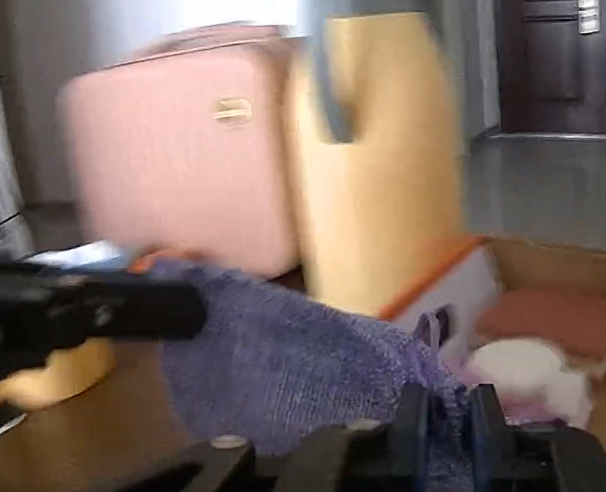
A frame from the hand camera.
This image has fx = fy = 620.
* **camera proximity pixel [565, 405] vs pixel [345, 327]:** pixel [345, 327]
* **distance from pixel [374, 382] to pixel [324, 56]:** 0.30 meters
* **pixel [98, 400] z-depth:** 0.46 meters
